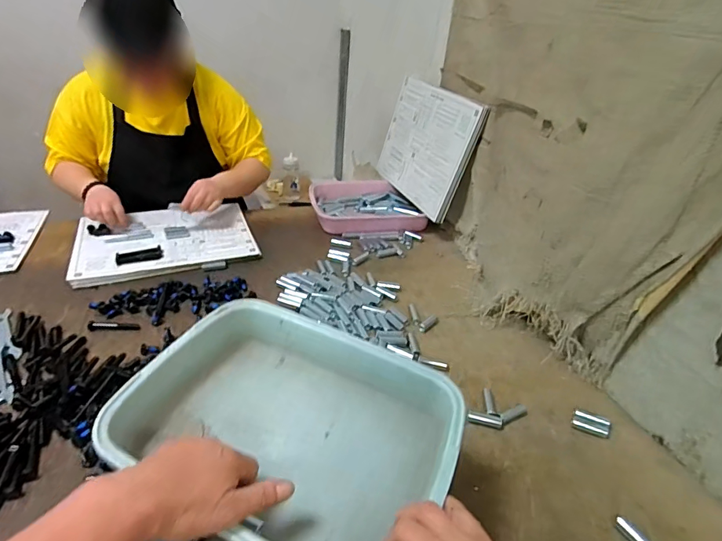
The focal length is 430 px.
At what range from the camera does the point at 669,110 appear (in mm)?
549

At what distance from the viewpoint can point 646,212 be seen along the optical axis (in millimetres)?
588

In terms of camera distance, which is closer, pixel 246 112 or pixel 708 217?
pixel 708 217

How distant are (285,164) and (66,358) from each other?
4.457 feet

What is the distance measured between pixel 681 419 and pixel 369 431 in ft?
1.527

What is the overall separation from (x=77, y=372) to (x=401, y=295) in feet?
1.906

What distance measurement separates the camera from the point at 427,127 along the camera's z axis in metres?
1.159

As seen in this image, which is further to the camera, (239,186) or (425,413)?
(239,186)

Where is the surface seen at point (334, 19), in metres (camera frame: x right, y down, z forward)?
(-0.118, -1.121, 1.945)

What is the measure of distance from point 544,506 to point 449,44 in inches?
41.07

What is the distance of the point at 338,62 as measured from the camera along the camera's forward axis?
2005 millimetres

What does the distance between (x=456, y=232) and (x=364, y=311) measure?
44.8 cm

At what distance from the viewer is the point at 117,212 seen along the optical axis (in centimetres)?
102.0

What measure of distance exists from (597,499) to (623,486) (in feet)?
0.170

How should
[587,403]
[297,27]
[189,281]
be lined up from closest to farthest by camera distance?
1. [587,403]
2. [189,281]
3. [297,27]

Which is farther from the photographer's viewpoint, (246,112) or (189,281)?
(246,112)

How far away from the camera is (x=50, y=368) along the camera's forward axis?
67.1 centimetres

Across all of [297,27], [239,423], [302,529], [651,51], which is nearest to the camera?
[302,529]

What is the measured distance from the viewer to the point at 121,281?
0.890 metres

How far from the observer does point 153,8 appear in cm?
99.2

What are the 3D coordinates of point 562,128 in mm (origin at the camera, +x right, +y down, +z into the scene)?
(327, -230, 707)

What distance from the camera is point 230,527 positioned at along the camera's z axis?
333mm

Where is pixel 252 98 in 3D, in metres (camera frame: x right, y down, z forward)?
(-0.535, -0.854, 2.153)
